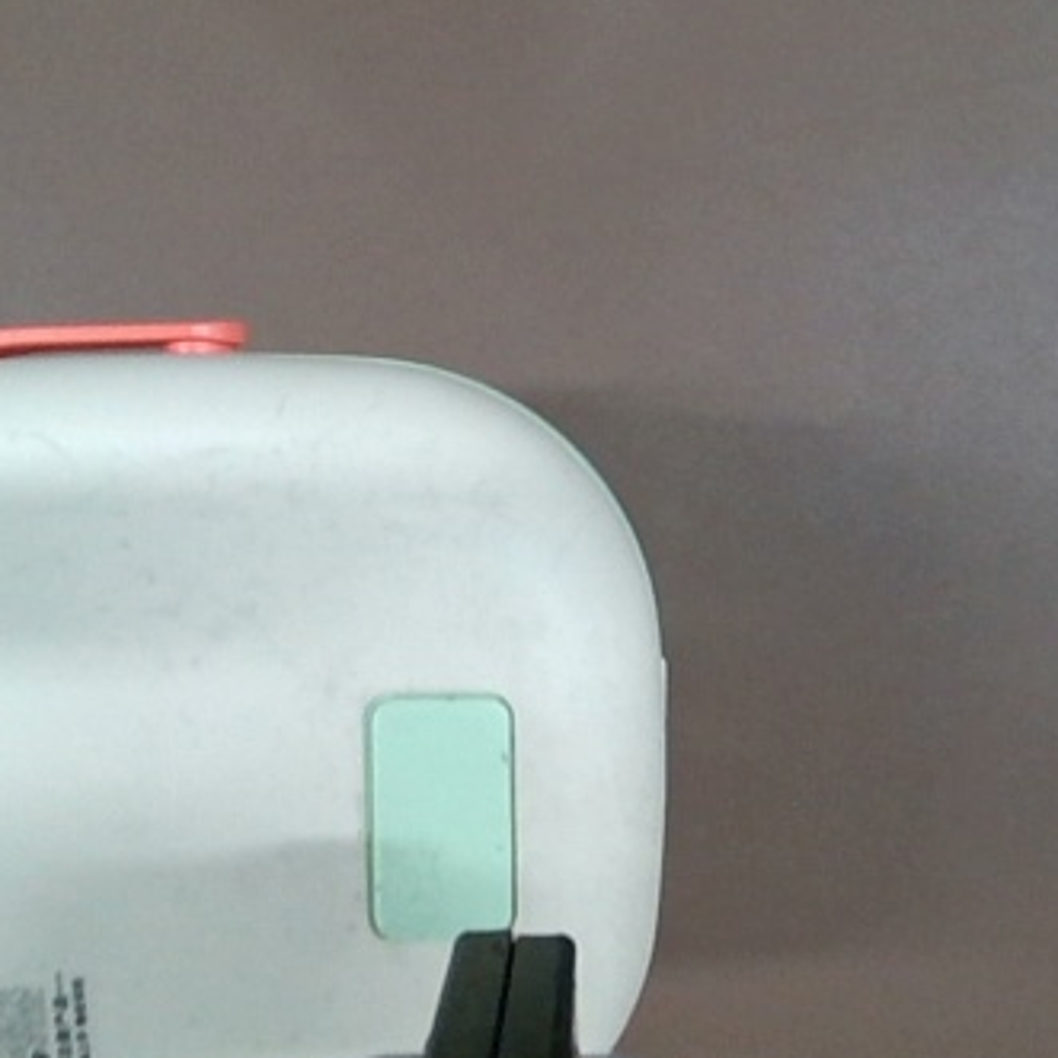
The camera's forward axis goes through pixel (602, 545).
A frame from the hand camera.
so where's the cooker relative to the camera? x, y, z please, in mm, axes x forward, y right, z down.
(216, -78, 40)
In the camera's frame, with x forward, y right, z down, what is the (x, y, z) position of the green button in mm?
(217, -28, 47)
